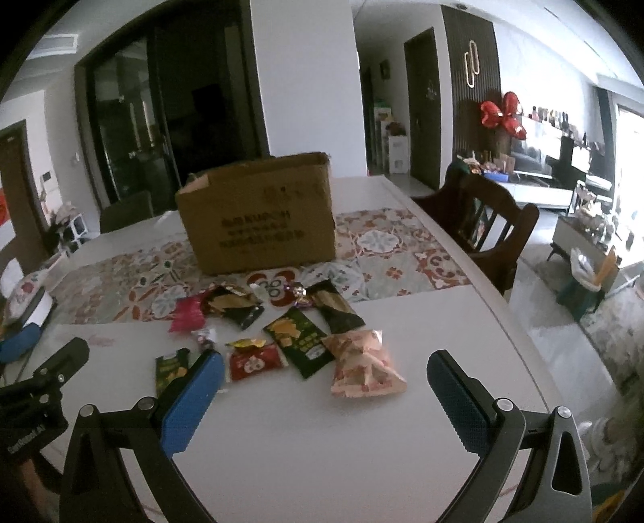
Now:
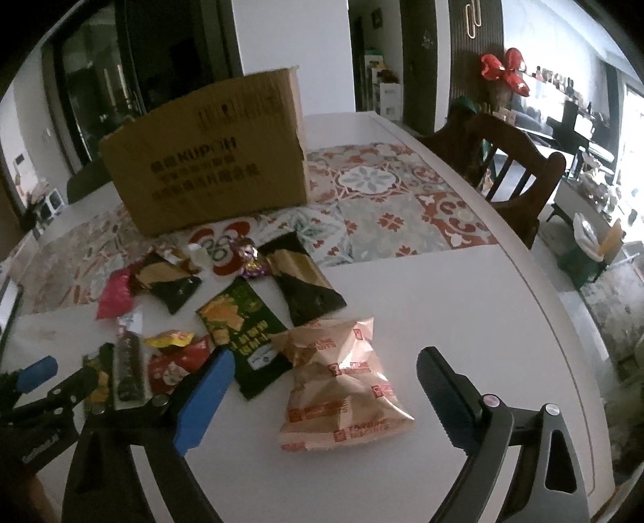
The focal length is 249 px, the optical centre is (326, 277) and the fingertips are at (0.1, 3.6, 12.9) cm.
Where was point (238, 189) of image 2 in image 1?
[286, 247]
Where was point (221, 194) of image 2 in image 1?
[273, 250]
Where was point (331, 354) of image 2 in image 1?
[359, 343]
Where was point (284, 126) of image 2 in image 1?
[323, 206]
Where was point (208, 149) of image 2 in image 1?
[268, 216]
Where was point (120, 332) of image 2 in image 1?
[200, 340]
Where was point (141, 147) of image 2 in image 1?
[216, 207]
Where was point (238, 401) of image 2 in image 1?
[299, 379]
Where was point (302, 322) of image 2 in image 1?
[339, 332]
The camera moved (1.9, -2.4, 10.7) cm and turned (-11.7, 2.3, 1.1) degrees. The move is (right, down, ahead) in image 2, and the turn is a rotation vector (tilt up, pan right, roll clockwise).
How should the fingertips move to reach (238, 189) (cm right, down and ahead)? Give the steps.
Match in image 1: (286, 247)
Lens distortion: too large to triangulate
Estimated depth: about 23.6 cm
Right of the camera: about -9.2 cm
Down from the camera: about -9.1 cm
Offset = (right, down, depth) - fingertips = (-9.2, -9.1, 23.6) - (0.1, 3.6, 12.9) = (-9.3, -12.7, 10.7) cm
Between the fingers? no
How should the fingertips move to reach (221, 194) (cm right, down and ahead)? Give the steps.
Match in image 1: (273, 250)
Lens distortion: too large to triangulate
Estimated depth: about 23.8 cm
Right of the camera: about -11.1 cm
Down from the camera: about -8.8 cm
Offset = (right, down, depth) - fingertips = (-11.1, -8.8, 23.8) - (0.1, 3.6, 12.9) = (-11.2, -12.4, 10.9) cm
Between the fingers? no
